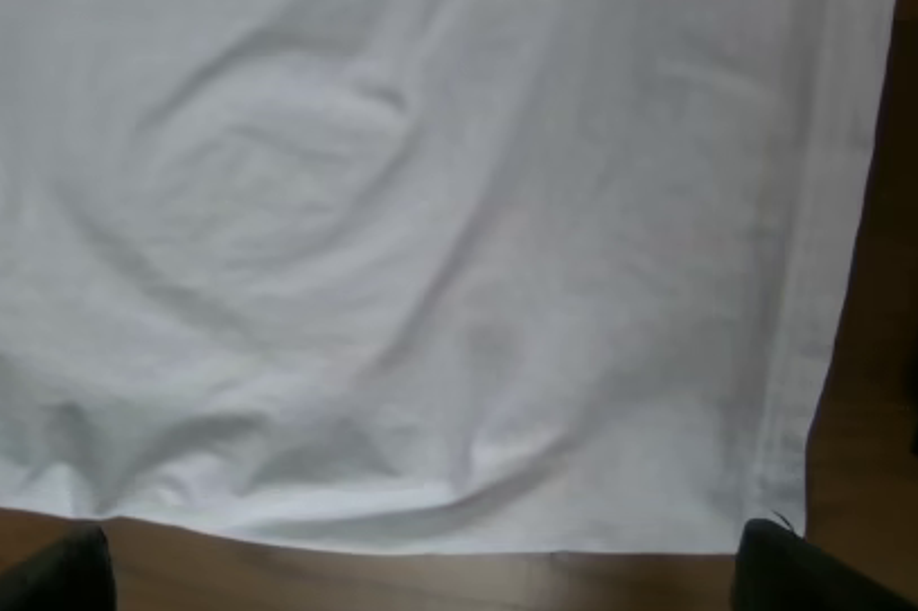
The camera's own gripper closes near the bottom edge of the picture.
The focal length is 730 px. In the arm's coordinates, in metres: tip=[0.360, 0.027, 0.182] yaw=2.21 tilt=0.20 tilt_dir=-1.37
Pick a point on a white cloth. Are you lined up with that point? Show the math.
White cloth: at (271, 226)
Where the gripper would land: (513, 237)
Offset right in the image ≈ -0.096 m
Offset up in the image ≈ 0.000 m
Image right, in the arm's axes = (cos(yaw), sin(yaw)) = (cos(2.21), sin(2.21)) = (-0.597, 0.803)
Image up, in the arm's axes = (-sin(yaw), cos(yaw)) = (-0.803, -0.597)
Move = offset right × image right + offset up × image up = -0.096 × (-0.597, 0.803) + 0.000 × (-0.803, -0.597) = (0.057, -0.077) m
New position = tip + move = (0.360, 0.027) + (0.057, -0.077) = (0.417, -0.050) m
Distance to move = √(0.057² + (-0.077)²) = 0.096 m
Lined up (within 0.02 m)? 0.096 ≥ 0.02, so no
